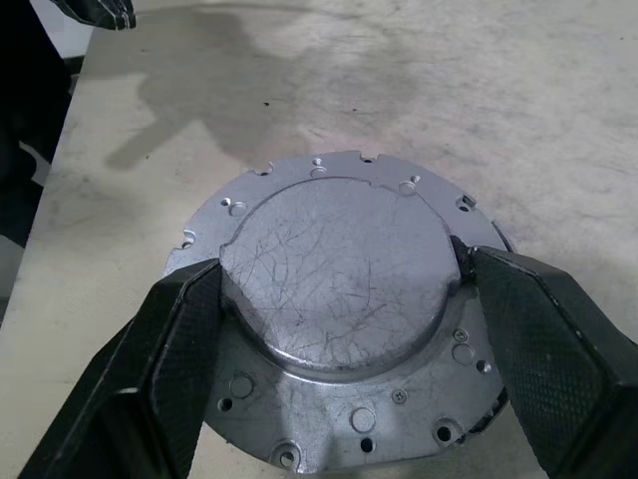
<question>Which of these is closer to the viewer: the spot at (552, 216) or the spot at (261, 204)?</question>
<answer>spot at (261, 204)</answer>
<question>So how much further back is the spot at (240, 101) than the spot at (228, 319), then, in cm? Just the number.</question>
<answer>10.9</answer>
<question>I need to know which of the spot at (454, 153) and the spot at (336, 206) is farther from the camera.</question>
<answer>spot at (454, 153)</answer>
